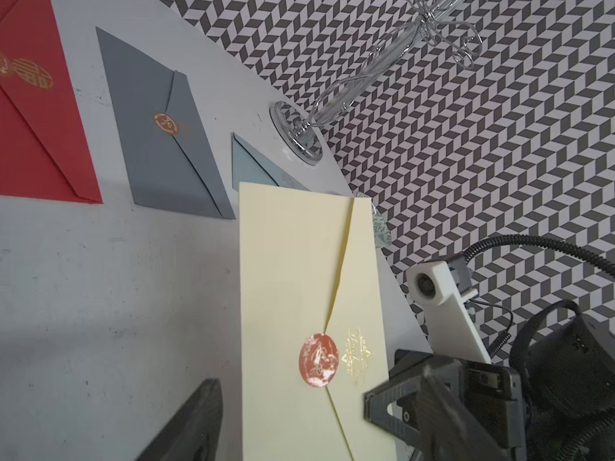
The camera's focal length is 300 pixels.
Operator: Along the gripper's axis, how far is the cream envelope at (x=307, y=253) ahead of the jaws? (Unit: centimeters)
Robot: 11.4
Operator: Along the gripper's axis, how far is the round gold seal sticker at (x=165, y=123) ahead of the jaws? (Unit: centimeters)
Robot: 29.4
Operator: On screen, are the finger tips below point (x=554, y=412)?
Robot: no
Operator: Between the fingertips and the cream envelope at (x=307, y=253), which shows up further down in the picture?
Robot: the fingertips
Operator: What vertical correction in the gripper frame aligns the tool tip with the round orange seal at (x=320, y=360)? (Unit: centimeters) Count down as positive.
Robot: 8.1
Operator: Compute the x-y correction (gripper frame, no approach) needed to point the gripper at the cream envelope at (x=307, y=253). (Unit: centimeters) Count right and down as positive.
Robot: (0.2, 3.3)
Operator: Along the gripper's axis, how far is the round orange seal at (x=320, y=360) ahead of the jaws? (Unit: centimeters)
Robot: 7.3
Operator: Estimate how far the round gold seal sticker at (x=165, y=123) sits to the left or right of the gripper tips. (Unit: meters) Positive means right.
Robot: -0.161
